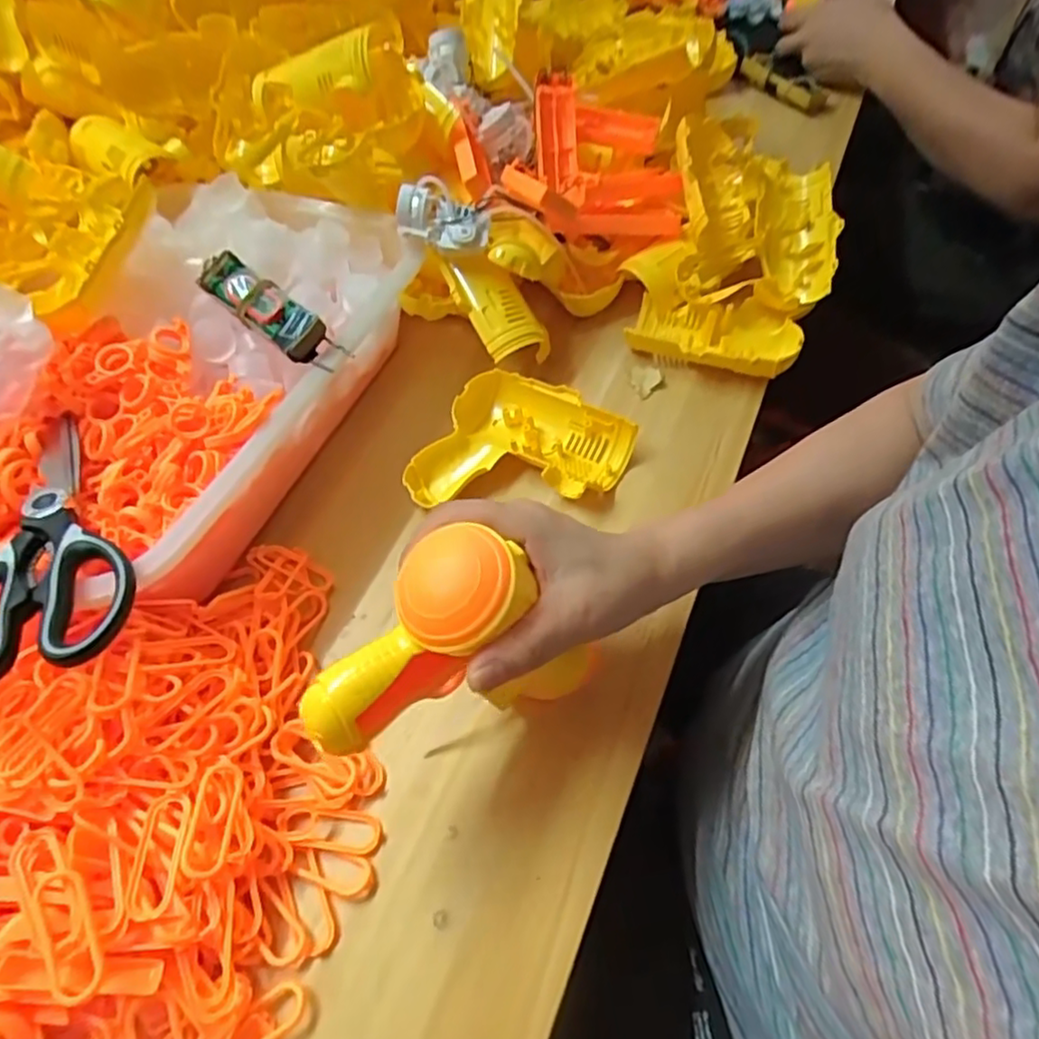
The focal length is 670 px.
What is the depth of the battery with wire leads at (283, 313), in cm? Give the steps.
Edges: (217, 253), (346, 355)
True size ≈ 11.0 cm
Apparent size = sqrt((346 - 217)^2 + (355 - 253)^2) = 164 px
Depth = focal length * true size / apparent size = 670 * 11.0 / 164 = 44.9 cm
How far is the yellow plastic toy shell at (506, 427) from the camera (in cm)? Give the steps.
Edges: (405, 466), (633, 453)
True size ≈ 16.1 cm
Apparent size = sqrt((633 - 405)^2 + (466 - 453)^2) = 228 px
Depth = focal length * true size / apparent size = 670 * 16.1 / 228 = 47.3 cm
